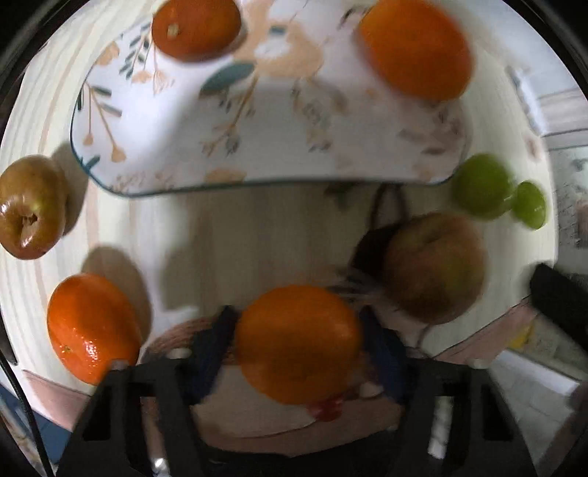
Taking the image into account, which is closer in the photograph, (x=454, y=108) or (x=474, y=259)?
(x=474, y=259)

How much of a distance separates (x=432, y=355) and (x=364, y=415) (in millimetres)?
79

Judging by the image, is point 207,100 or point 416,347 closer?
point 207,100

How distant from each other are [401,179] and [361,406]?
169 millimetres

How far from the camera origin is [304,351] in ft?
0.288

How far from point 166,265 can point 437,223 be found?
15.0 centimetres

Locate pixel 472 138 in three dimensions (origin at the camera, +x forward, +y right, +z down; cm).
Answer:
(15.4, 17.9, -11.2)

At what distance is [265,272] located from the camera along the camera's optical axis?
0.124 m

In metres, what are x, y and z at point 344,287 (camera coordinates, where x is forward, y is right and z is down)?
(0.134, 0.030, 0.024)

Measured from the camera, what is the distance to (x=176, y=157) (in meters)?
0.098

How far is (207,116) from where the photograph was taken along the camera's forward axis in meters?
0.104

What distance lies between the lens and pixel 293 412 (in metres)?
0.133

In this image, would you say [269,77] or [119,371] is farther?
[269,77]

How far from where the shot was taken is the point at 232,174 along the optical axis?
0.093 meters

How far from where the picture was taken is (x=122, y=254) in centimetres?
10.6

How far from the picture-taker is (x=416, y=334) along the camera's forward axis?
149 mm

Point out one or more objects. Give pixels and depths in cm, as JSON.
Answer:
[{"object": "floral plate", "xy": [257, 121], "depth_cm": 10.9}]

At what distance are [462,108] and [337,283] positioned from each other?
0.225m
